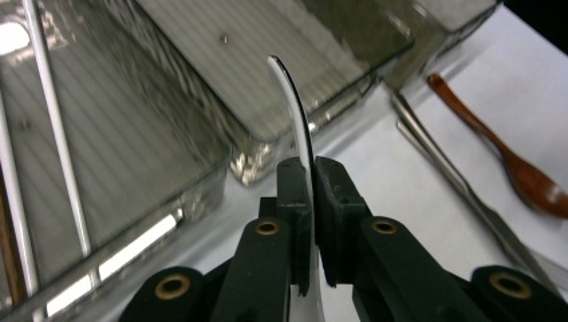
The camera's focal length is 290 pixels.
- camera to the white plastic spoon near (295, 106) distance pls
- Approximately 103 millimeters.
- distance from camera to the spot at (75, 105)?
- Approximately 215 millimeters.
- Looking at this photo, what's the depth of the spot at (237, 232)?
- Approximately 206 millimeters.
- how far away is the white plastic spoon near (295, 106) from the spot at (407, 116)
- Approximately 207 millimeters.
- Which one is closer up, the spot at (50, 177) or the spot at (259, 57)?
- The spot at (50, 177).
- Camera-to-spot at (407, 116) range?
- Approximately 274 millimeters.
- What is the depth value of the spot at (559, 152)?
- Approximately 312 millimeters.
